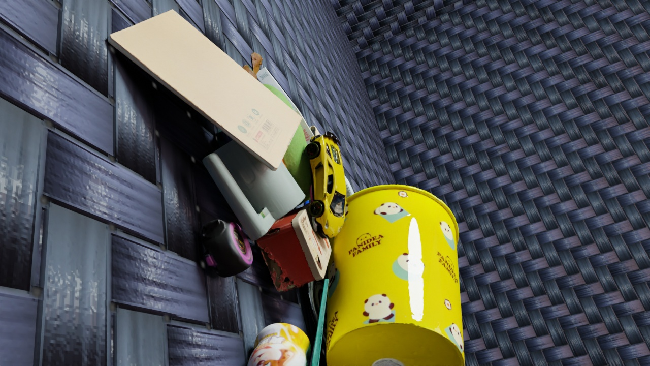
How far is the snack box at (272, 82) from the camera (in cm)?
84.5
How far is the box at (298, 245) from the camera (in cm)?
65.5
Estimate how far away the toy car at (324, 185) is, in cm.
67.4
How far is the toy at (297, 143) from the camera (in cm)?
69.9
